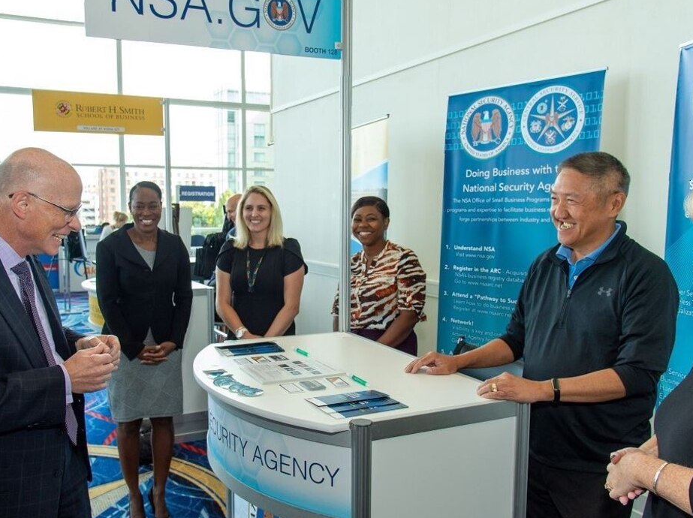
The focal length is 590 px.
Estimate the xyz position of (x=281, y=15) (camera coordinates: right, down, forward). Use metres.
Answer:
(-0.27, -1.03, 2.49)

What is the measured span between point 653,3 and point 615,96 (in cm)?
42

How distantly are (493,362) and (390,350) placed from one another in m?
0.40

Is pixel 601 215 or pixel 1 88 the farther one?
pixel 1 88

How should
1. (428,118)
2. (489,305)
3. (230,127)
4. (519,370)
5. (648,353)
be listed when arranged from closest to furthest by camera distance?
(648,353)
(519,370)
(489,305)
(428,118)
(230,127)

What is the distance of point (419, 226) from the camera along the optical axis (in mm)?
4186

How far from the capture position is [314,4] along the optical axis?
253cm

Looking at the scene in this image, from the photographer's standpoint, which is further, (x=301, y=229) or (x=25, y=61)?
(x=25, y=61)

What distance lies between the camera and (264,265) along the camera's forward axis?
9.18 ft

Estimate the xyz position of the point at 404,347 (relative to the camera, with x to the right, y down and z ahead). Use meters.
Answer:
(0.31, 0.47, 3.12)

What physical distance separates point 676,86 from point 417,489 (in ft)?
6.41

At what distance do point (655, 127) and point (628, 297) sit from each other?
4.52 feet

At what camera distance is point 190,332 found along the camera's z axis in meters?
3.84

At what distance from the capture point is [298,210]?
6.25 meters

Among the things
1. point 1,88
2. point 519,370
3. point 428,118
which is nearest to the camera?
point 519,370

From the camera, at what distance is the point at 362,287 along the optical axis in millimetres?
3103

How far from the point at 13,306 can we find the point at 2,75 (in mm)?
9871

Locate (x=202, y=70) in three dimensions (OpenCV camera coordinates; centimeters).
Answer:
(-266, -347, 1084)

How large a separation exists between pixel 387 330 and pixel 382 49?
101 inches

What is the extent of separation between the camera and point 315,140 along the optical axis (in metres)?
5.80

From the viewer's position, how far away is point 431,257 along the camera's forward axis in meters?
4.08

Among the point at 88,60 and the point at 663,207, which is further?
the point at 88,60

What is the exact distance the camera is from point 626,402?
66.6 inches
